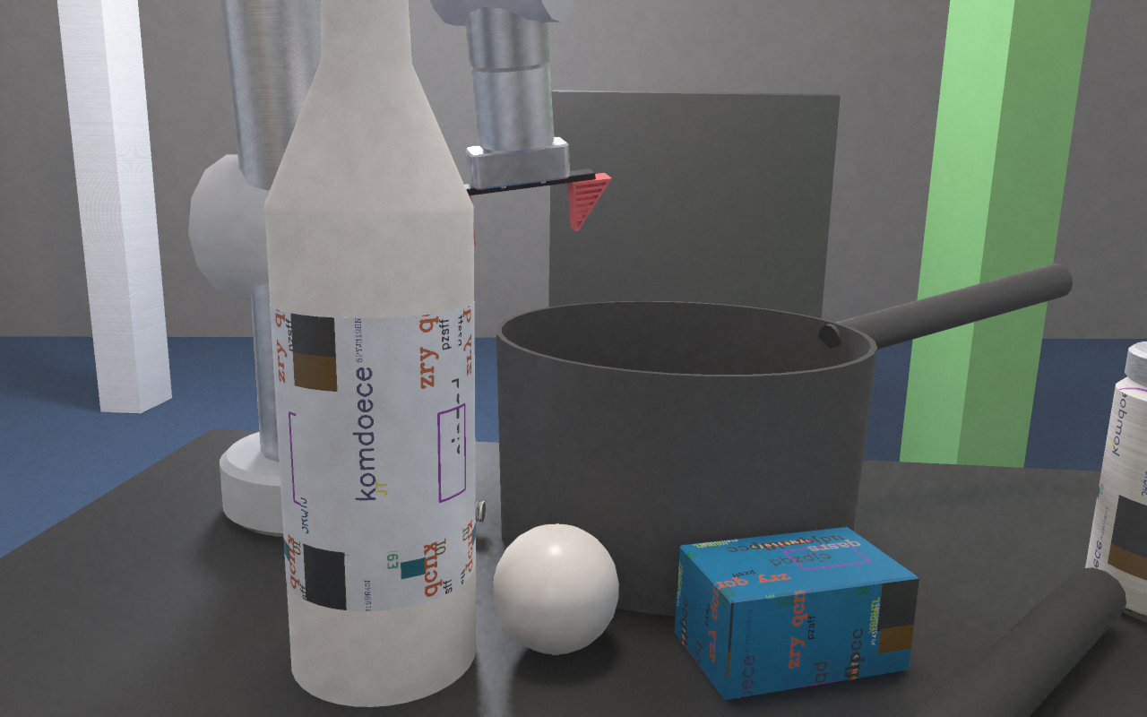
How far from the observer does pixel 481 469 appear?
1.917 feet

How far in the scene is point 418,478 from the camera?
12.47 inches

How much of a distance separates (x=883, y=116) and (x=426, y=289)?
4.081 metres

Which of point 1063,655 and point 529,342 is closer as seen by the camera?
point 1063,655

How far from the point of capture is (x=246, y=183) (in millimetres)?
458

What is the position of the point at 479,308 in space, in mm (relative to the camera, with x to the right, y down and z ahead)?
(-430, -228, 3998)

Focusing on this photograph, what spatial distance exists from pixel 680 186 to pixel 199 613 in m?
1.896

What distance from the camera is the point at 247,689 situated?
1.115ft

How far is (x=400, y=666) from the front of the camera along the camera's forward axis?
330 millimetres

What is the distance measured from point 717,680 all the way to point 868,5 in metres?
4.080

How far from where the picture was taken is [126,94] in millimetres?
2616

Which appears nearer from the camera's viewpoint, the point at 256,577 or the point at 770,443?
the point at 770,443

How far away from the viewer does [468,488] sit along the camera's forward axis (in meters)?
0.340

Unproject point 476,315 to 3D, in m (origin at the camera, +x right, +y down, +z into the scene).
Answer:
(-0.447, -0.196, 4.004)

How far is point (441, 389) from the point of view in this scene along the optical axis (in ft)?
1.038

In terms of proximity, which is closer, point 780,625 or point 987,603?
point 780,625

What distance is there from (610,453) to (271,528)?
0.203 metres
